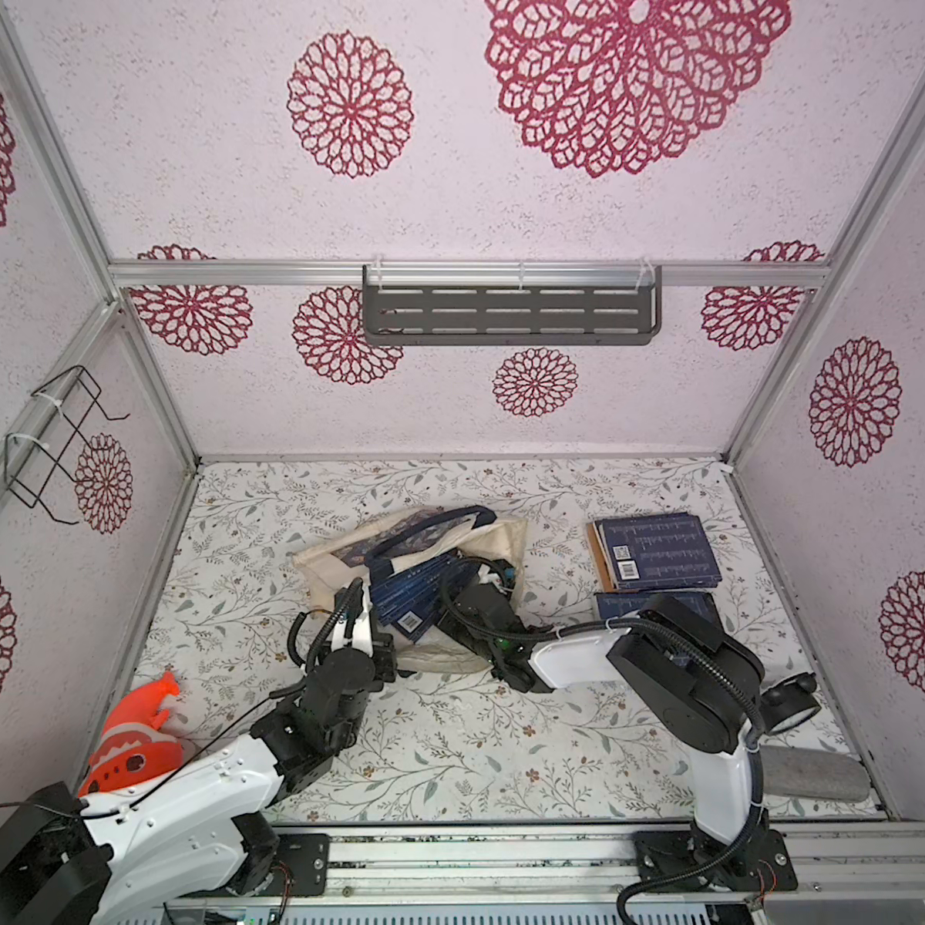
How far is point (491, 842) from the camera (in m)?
0.786
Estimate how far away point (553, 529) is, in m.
1.122
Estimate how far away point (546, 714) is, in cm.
88.6
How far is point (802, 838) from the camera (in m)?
0.789
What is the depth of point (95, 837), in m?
0.441
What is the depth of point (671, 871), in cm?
74.6
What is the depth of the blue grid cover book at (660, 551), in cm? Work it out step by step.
Actual span: about 18.9 cm
Endpoints: (608, 553), (713, 549)
Apparent span = sqrt((713 - 608)^2 + (553 - 549)^2) = 105 px
Focal length: about 570 px
Depth = focal length * actual span / apparent span = 570 * 18.9 / 105 = 102.6 cm
